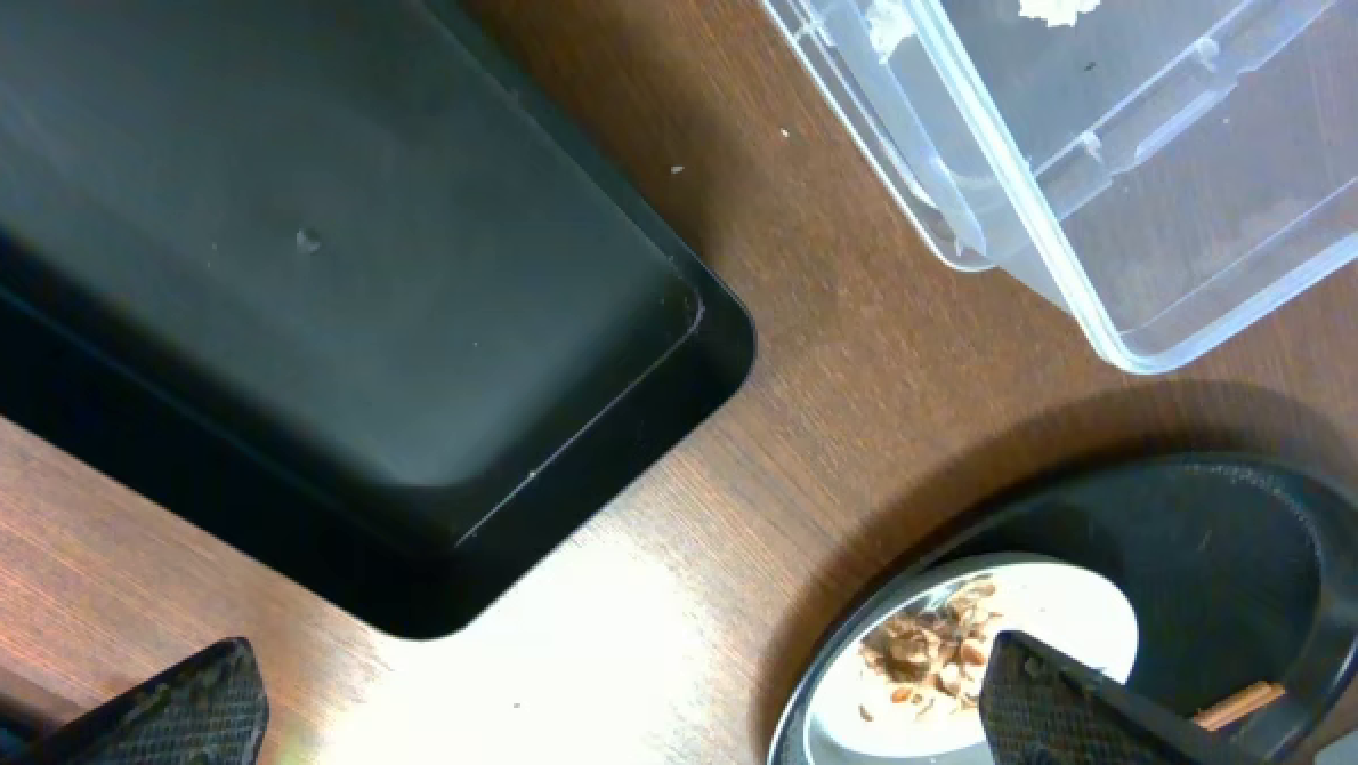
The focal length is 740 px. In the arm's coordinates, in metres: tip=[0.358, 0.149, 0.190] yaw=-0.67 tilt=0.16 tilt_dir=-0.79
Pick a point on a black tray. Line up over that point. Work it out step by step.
Black tray: pixel (291, 270)
Spot straight below the gripper: (546, 262)
Gap right in the image ≈ -0.089 m
Gap up in the image ≈ 0.001 m
Image right, in the arm's axes = (cos(yaw), sin(yaw)) = (cos(-0.67), sin(-0.67)) = (0.784, -0.621)
Image up, in the arm's axes = (-sin(yaw), cos(yaw)) = (0.621, 0.784)
Move = gap right × image right + gap up × image up = -0.089 × (0.784, -0.621) + 0.001 × (0.621, 0.784) = (-0.069, 0.056) m
New position = tip + move = (0.358, 0.149) + (-0.069, 0.056) = (0.289, 0.205) m
Distance to move = √((-0.069)² + 0.056²) = 0.089 m
Lined up already (within 0.02 m)? 0.089 ≥ 0.02, so no
